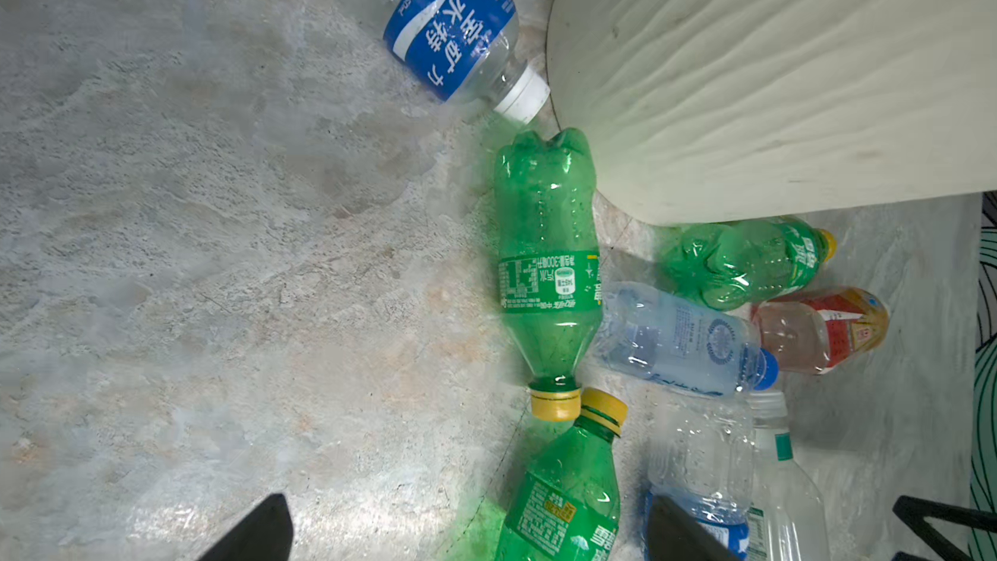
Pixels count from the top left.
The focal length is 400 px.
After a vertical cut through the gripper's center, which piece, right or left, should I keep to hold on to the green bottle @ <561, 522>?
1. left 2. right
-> 2
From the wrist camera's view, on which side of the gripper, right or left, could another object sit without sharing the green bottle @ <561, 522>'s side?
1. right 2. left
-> 2
